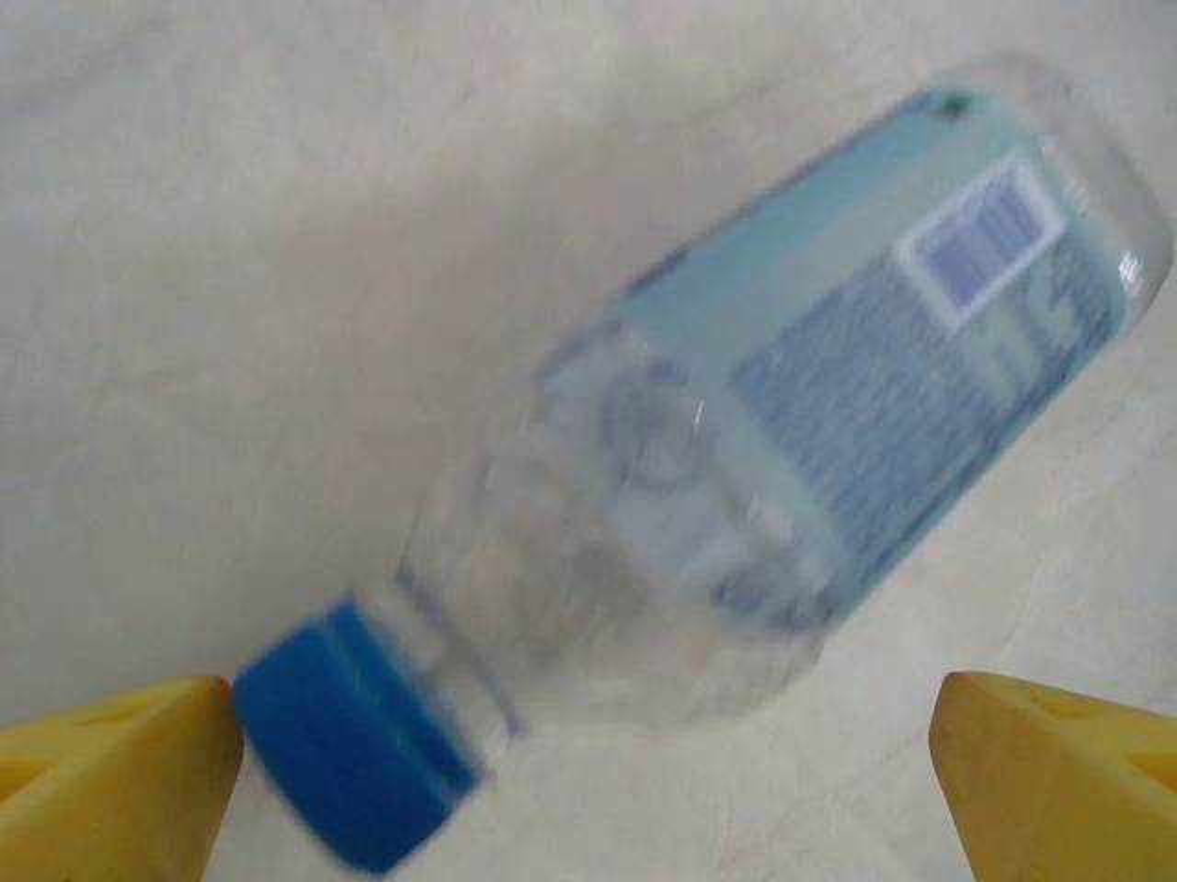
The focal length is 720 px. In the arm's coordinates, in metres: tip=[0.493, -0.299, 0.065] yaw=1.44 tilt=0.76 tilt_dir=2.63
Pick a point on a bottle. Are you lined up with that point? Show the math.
Bottle: pixel (729, 451)
Spot straight below the gripper: (516, 693)
Offset right in the picture: about 0.012 m
Offset up in the picture: about 0.031 m
Picture right, in the arm's axes = (cos(yaw), sin(yaw)) = (cos(1.44), sin(1.44)) = (0.130, 0.991)
Picture up, in the arm's axes = (-sin(yaw), cos(yaw)) = (-0.991, 0.130)
Move = offset right * picture right + offset up * picture up = 0.012 * (0.130, 0.991) + 0.031 * (-0.991, 0.130) = (-0.029, 0.016) m
New position = tip + move = (0.493, -0.299) + (-0.029, 0.016) = (0.464, -0.283) m
Length of the move = sqrt((-0.029)^2 + 0.016^2) = 0.033 m
Lined up (within 0.02 m)? 0.033 >= 0.02, so no
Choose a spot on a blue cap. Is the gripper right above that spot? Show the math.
Blue cap: pixel (350, 735)
Spot straight below the gripper: (516, 693)
Offset right in the picture: about -0.029 m
Offset up in the picture: about -0.001 m
Picture right, in the arm's axes = (cos(yaw), sin(yaw)) = (cos(1.44), sin(1.44)) = (0.130, 0.991)
Picture up, in the arm's axes = (-sin(yaw), cos(yaw)) = (-0.991, 0.130)
Move = offset right * picture right + offset up * picture up = -0.029 * (0.130, 0.991) + (-0.001) * (-0.991, 0.130) = (-0.003, -0.029) m
New position = tip + move = (0.493, -0.299) + (-0.003, -0.029) = (0.490, -0.328) m
Length of the move = sqrt((-0.003)^2 + (-0.029)^2) = 0.029 m
Lined up (within 0.02 m)? 0.029 >= 0.02, so no
